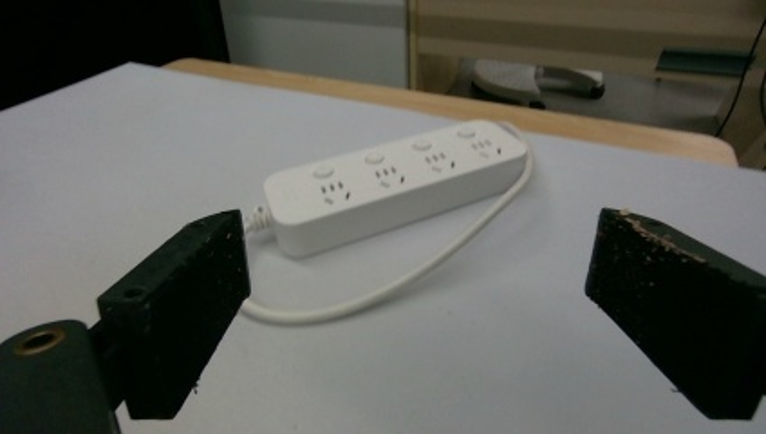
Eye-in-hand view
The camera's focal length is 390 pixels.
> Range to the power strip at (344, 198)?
27.6 centimetres
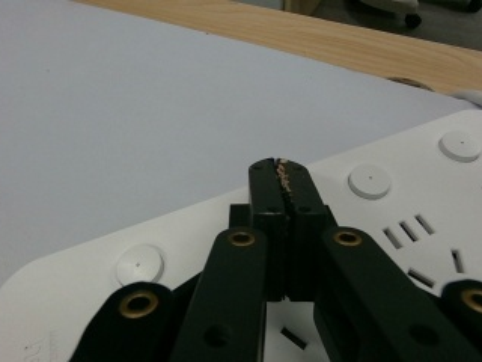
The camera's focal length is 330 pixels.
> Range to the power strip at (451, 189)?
11.5 centimetres
